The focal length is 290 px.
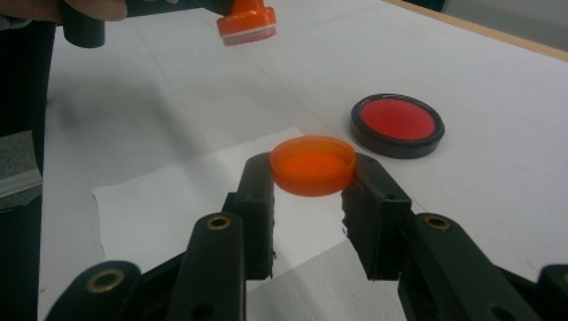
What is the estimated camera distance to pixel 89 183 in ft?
0.631

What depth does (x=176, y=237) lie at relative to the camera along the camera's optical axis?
0.530 ft

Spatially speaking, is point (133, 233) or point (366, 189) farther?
point (133, 233)

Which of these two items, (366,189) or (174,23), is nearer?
(366,189)

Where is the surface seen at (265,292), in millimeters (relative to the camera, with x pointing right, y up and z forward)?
(-8, -63, 140)

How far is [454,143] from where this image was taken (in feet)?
0.718

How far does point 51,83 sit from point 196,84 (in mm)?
144

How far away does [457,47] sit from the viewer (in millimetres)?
349

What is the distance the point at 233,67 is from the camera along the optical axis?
311mm

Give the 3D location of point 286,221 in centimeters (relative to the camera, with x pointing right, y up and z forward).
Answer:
(0.2, -3.5, 16.9)

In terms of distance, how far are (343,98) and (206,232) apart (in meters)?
0.226

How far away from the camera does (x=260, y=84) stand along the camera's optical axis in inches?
11.21

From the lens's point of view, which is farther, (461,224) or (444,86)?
(444,86)

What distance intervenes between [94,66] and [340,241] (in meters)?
0.317

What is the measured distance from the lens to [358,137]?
0.220 metres

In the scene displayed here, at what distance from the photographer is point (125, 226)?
167mm

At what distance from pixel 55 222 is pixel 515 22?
1.810 m

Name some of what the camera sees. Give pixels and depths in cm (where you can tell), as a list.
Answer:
- shallow orange cap [312,165]
- stamp [248,20]: 11.8 cm
